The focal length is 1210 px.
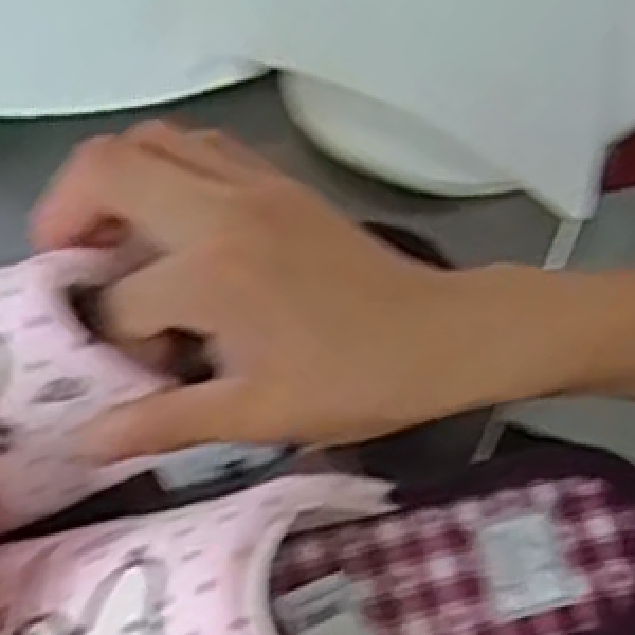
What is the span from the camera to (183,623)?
32.8 centimetres

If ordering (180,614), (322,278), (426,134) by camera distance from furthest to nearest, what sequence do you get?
(426,134)
(322,278)
(180,614)

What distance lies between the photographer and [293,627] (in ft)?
1.25

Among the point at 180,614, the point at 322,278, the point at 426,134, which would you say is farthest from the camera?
the point at 426,134

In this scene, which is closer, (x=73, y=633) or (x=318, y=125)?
(x=73, y=633)

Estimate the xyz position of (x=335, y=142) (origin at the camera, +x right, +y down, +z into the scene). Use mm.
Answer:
(8, -69, 482)

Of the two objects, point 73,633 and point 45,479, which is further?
point 45,479

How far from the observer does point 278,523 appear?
348 millimetres

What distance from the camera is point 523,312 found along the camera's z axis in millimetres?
388

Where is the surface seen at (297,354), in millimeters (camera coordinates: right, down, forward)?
(-6, 12, 380)

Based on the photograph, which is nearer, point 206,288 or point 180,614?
point 180,614

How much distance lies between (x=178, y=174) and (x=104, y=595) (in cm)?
13.0

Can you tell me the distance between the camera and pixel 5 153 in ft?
1.65

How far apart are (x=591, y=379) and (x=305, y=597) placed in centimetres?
11.7

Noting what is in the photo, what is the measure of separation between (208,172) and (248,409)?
7.7cm

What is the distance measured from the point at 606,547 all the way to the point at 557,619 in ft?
0.09

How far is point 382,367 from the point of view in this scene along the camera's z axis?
38.0 centimetres

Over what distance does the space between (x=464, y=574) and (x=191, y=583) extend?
0.311 feet

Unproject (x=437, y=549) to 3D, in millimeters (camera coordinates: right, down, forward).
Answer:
(39, 75, 386)

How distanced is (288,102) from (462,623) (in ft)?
0.72

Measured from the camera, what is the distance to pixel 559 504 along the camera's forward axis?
38.5 cm

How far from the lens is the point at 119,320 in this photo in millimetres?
389

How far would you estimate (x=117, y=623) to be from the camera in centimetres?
34.0
